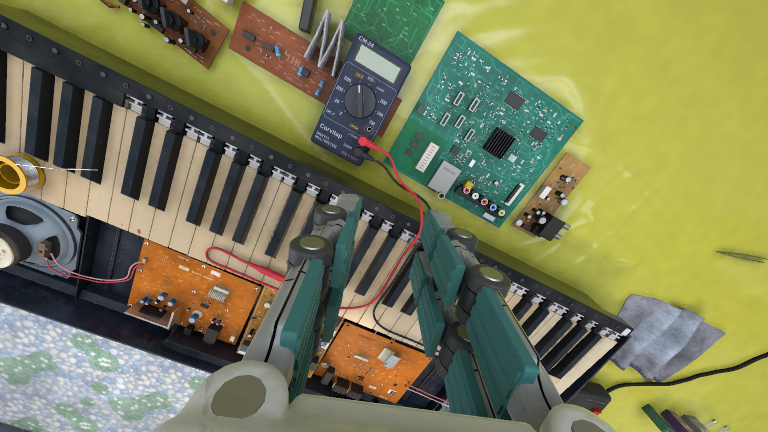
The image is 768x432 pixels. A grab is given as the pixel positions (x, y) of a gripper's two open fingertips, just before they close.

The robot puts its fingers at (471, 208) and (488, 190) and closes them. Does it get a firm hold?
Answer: Yes

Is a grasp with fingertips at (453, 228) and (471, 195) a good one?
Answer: No

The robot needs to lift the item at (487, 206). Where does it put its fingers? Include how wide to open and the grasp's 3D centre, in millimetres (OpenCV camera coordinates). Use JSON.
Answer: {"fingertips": [[472, 211], [489, 189]], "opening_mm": 36, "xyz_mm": [129, -21, 367]}

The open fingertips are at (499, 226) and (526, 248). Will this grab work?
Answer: No

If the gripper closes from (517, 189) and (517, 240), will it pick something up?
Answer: No

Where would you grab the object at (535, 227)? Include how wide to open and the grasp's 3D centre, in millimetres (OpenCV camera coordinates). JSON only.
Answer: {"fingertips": [[532, 187], [567, 208]], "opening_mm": 62, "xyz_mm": [223, -24, 368]}

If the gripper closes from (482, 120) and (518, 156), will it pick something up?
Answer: Yes

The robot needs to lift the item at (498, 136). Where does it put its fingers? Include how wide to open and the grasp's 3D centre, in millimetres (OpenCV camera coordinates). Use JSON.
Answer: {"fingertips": [[482, 132], [513, 152]], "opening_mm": 49, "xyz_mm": [141, -91, 341]}

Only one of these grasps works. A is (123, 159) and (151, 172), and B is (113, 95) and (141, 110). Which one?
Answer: A

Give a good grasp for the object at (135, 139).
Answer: [[124, 155], [153, 166]]

